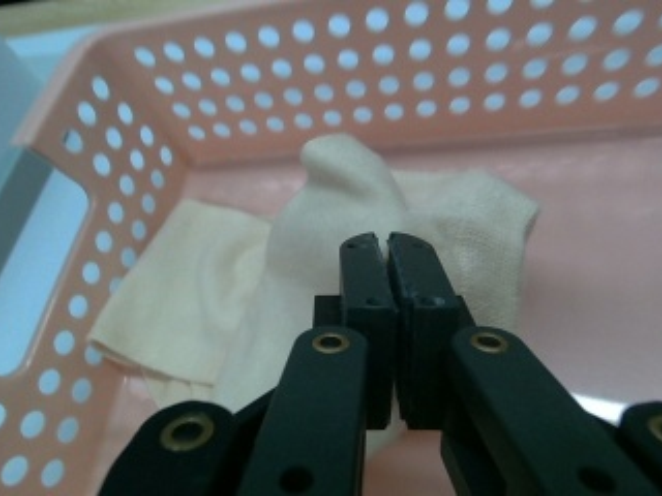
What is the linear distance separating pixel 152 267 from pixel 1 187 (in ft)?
0.21

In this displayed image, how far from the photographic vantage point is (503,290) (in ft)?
0.36

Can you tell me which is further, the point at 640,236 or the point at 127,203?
the point at 127,203

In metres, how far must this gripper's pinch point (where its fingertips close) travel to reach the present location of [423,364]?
0.04

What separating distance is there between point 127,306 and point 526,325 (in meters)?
0.16

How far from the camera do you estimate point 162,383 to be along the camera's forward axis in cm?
19.2

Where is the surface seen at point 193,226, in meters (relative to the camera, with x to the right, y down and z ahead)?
(-0.065, -0.010, 0.216)

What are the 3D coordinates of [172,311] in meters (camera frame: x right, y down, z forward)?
(-0.068, 0.027, 0.196)

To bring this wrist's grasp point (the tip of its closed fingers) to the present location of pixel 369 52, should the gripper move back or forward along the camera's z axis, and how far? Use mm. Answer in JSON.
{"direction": "forward", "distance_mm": 72}

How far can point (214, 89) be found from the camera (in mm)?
212

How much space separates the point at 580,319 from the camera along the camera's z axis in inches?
6.39

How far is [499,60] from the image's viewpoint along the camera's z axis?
179 millimetres

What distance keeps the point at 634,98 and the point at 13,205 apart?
246mm

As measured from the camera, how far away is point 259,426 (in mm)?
65

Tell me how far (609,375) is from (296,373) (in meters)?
0.14

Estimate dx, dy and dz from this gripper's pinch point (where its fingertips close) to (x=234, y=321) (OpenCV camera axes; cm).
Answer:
(-5.1, 2.3, 7.1)

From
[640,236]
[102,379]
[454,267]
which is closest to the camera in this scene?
[454,267]

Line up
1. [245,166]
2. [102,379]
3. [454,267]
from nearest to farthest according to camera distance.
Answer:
[454,267], [102,379], [245,166]

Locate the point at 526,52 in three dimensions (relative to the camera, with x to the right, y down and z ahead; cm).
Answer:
(7.7, -7.7, 17.4)

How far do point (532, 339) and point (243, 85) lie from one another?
16.4 centimetres

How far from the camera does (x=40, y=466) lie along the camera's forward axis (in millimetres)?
165

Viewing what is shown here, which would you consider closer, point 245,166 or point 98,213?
point 98,213

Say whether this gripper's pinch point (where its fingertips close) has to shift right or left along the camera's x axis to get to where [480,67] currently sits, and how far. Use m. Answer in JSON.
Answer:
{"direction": "right", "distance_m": 0.049}

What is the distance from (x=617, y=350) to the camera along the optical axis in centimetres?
15.4

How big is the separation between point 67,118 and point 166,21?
0.06m

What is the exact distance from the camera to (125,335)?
18.9cm

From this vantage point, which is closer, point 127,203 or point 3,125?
point 127,203
